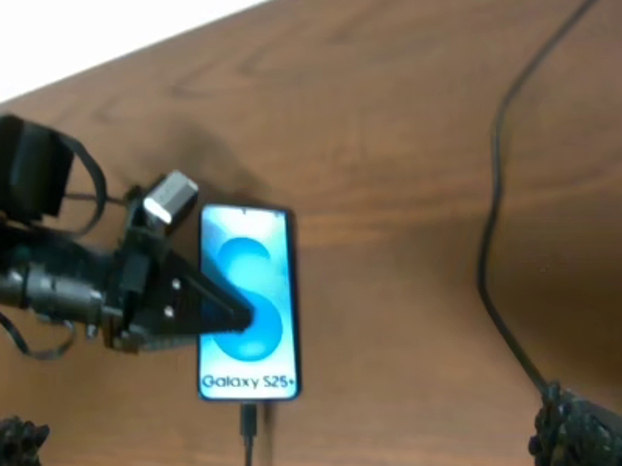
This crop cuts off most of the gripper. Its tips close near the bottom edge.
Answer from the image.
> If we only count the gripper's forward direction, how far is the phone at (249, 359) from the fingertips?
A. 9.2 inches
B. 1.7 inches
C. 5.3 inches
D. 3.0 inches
A
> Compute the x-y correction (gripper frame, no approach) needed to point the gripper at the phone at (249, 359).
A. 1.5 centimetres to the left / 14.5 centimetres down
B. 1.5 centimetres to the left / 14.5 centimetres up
A
